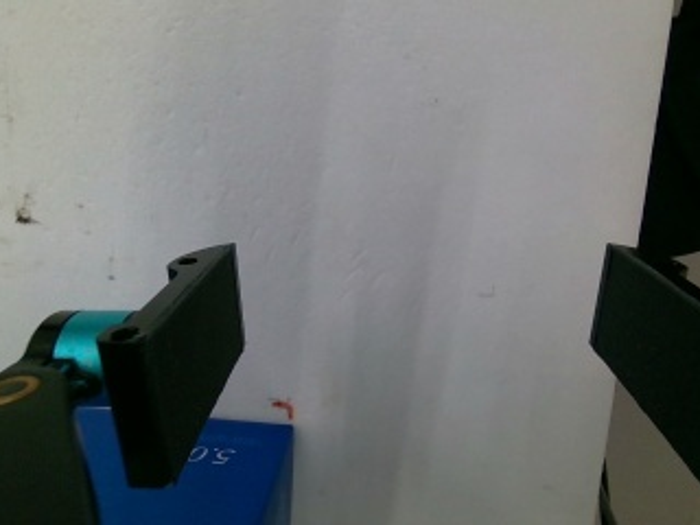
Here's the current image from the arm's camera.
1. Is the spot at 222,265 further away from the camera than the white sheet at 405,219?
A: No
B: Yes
A: No
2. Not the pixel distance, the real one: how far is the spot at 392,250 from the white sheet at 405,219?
1.4 cm.
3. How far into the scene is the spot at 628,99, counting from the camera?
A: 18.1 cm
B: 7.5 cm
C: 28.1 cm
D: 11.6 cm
A: 18.1 cm
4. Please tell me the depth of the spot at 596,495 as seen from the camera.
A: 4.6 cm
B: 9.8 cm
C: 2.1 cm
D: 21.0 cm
D: 21.0 cm
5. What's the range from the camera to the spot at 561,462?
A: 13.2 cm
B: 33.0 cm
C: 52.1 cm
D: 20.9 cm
D: 20.9 cm
